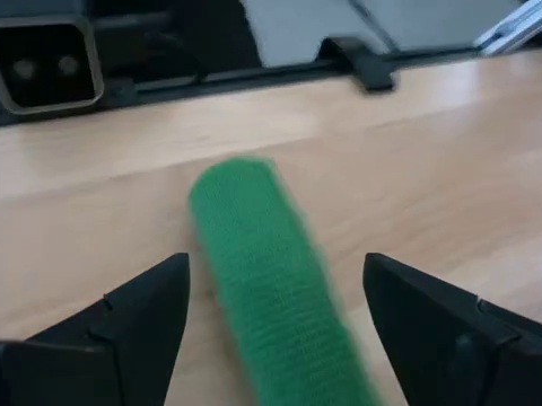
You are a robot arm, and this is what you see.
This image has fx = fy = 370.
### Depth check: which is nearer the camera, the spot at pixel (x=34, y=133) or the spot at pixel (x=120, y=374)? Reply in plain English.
The spot at pixel (x=34, y=133) and the spot at pixel (x=120, y=374) differ in depth, and the closer of them is the spot at pixel (x=120, y=374).

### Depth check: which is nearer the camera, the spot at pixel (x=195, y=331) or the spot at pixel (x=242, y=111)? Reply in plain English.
The spot at pixel (x=195, y=331) and the spot at pixel (x=242, y=111) differ in depth, and the closer of them is the spot at pixel (x=195, y=331).

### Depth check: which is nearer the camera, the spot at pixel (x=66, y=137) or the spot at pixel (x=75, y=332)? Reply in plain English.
The spot at pixel (x=66, y=137) and the spot at pixel (x=75, y=332) differ in depth, and the closer of them is the spot at pixel (x=75, y=332).

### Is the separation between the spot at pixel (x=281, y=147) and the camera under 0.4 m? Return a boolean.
true

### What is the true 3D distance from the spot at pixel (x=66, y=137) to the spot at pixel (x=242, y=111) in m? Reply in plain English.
Between the spot at pixel (x=66, y=137) and the spot at pixel (x=242, y=111), the distance is 0.098 m.

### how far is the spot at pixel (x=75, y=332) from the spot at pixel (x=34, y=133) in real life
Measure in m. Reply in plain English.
In the real scene, the spot at pixel (x=34, y=133) and the spot at pixel (x=75, y=332) are separated by 0.155 m, point to point.

